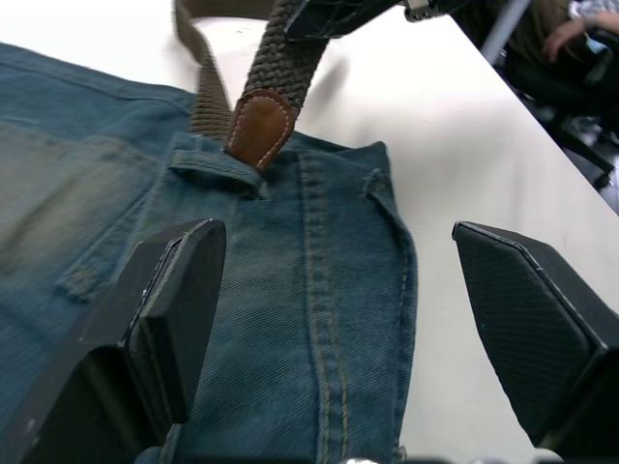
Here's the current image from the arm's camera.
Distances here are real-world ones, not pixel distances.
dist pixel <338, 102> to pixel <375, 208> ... 136mm
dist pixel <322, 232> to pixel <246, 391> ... 90mm
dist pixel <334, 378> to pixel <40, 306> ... 121mm
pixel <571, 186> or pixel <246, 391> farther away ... pixel <571, 186>
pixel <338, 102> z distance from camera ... 317mm
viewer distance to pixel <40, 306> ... 152mm
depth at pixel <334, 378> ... 146mm
